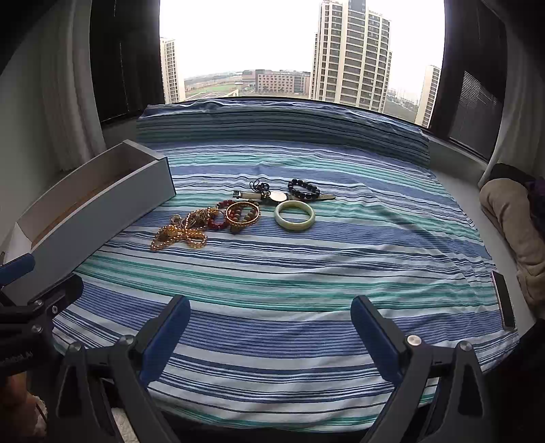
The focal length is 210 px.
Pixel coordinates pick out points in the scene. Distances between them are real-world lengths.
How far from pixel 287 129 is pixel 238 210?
43.1 cm

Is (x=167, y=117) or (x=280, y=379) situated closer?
(x=280, y=379)

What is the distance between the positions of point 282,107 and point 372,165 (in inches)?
14.00

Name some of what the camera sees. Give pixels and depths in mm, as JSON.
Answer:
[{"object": "striped cloth", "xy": [306, 283], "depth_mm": 294}]

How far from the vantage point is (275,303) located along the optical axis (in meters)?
0.272

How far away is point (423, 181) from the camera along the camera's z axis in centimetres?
54.5

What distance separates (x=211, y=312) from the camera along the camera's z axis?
0.258m

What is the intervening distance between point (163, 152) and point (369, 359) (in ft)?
2.606

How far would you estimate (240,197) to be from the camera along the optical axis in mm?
416

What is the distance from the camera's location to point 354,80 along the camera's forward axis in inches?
25.03

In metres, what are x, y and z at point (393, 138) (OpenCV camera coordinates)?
(0.457, -0.356, 0.619)

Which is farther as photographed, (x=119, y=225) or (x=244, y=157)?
(x=244, y=157)

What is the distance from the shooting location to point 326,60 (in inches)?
23.51

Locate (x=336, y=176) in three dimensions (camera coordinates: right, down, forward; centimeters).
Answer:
(17.1, -15.0, 50.8)

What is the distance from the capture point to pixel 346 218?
0.396 meters

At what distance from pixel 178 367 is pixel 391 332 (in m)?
0.240

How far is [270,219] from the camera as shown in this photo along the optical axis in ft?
1.278

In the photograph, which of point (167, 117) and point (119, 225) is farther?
point (167, 117)
